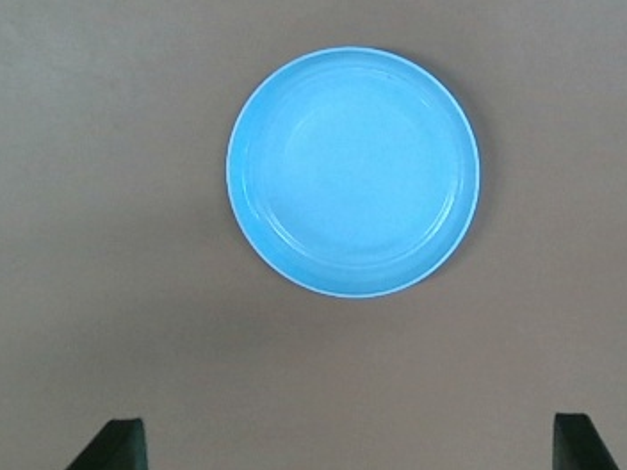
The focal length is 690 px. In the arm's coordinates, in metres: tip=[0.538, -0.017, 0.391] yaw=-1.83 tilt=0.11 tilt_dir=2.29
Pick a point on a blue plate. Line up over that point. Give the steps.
Blue plate: pixel (353, 155)
Where the gripper would land: (415, 161)
Error right in the image ≈ -0.048 m
Error up in the image ≈ 0.005 m
Image right, in the arm's axes = (cos(yaw), sin(yaw)) = (cos(-1.83), sin(-1.83)) = (-0.256, -0.967)
Image up, in the arm's axes = (-sin(yaw), cos(yaw)) = (0.967, -0.256)
Move = error right × image right + error up × image up = -0.048 × (-0.256, -0.967) + 0.005 × (0.967, -0.256) = (0.017, 0.045) m
New position = tip + move = (0.538, -0.017) + (0.017, 0.045) = (0.555, 0.028) m
Distance to move = √(0.017² + 0.045²) = 0.048 m
Lined up before moving (within 0.02 m)? 0.048 ≥ 0.02, so no
